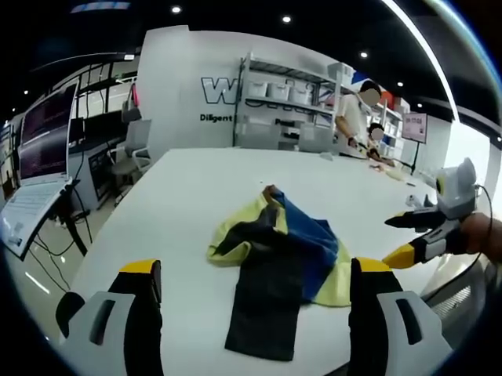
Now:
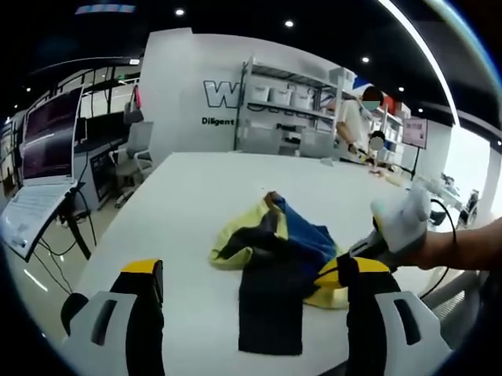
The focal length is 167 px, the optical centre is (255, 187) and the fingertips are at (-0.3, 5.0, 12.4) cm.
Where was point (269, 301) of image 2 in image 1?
[267, 298]
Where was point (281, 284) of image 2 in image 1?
[280, 281]
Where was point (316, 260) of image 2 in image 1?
[317, 255]
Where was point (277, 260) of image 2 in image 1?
[276, 255]
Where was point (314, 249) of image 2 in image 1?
[315, 243]
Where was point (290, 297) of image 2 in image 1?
[289, 293]
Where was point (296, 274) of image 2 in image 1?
[296, 270]
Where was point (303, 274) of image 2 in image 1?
[303, 270]
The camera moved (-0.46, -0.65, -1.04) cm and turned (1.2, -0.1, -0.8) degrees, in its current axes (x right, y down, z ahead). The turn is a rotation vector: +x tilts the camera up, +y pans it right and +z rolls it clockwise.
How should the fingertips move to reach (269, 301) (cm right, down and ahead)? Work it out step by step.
Same point in image 1: (267, 298)
Lens distortion: too large to triangulate
Estimated depth ≈ 21.0 cm
Right of the camera ≈ 2.2 cm
Down from the camera ≈ 17.3 cm
From the fingertips = (right, down, depth) - fingertips = (2.2, 17.3, 21.0) - (-0.3, 5.0, 12.4) = (2.5, 12.3, 8.6) cm
Would closing now pinch that exact spot? no
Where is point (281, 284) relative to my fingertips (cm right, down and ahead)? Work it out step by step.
Same point in image 1: (280, 281)
Lens distortion: too large to triangulate
Estimated depth ≈ 23.5 cm
Right of the camera ≈ 4.2 cm
Down from the camera ≈ 15.8 cm
From the fingertips = (right, down, depth) - fingertips = (4.2, 15.8, 23.5) - (-0.3, 5.0, 12.4) = (4.5, 10.8, 11.1) cm
Would closing now pinch that exact spot? no
